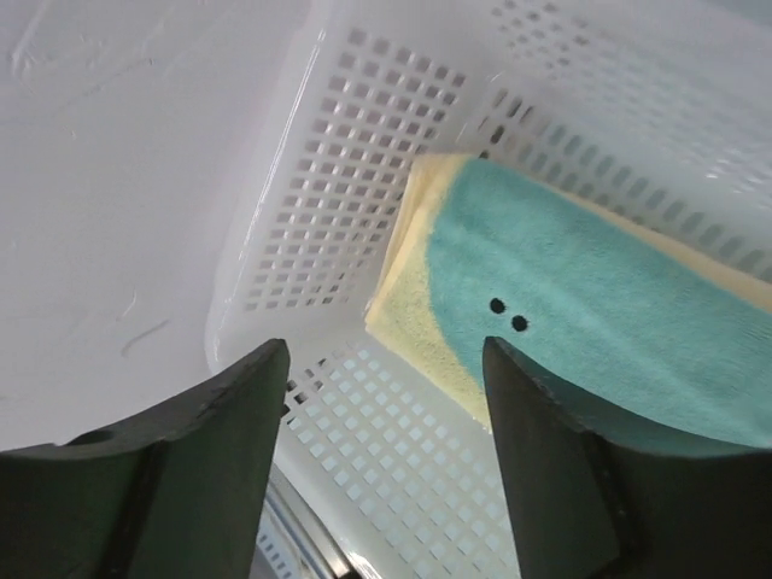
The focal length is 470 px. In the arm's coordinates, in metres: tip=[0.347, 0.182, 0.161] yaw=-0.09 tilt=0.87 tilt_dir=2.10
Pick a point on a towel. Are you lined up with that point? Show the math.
Towel: pixel (631, 314)
Where the gripper would land if lowered vertically: (504, 280)
Offset right in the picture ≈ 0.059 m
Offset up in the picture ≈ -0.010 m
Picture right, in the arm's axes = (cos(yaw), sin(yaw)) = (cos(-0.09), sin(-0.09)) = (0.996, -0.090)
Picture up, in the arm's axes = (-sin(yaw), cos(yaw)) = (0.090, 0.996)
Move = offset right × picture right + offset up × picture up = 0.059 × (0.996, -0.090) + (-0.010) × (0.090, 0.996) = (0.058, -0.015) m
Target = tip + move = (0.347, 0.182) + (0.058, -0.015) = (0.405, 0.167) m
Length of the move = √(0.058² + (-0.015)²) = 0.060 m
Lined up (within 0.02 m)? 0.060 ≥ 0.02, so no
